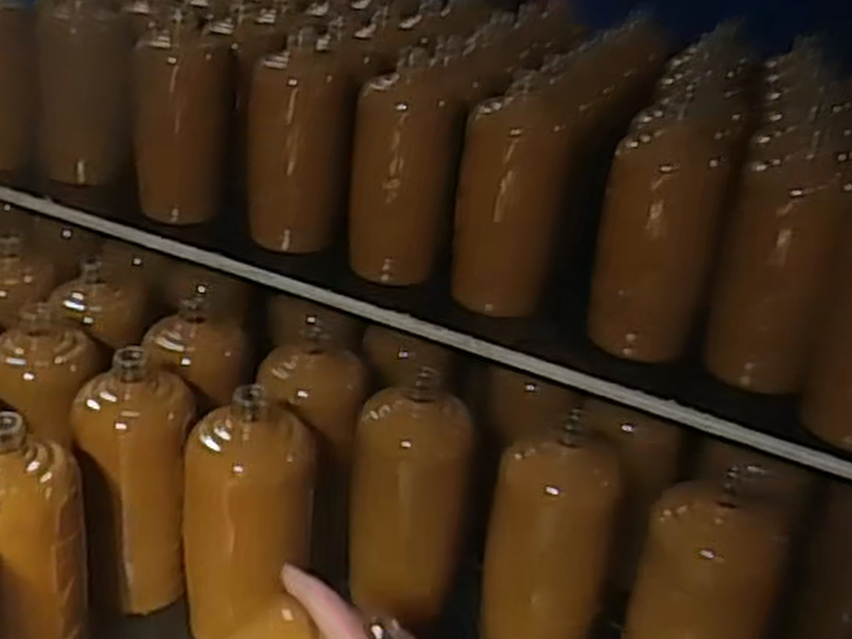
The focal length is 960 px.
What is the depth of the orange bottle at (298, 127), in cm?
84.2
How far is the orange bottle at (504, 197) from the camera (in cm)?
79.0
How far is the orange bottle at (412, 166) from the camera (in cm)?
82.5
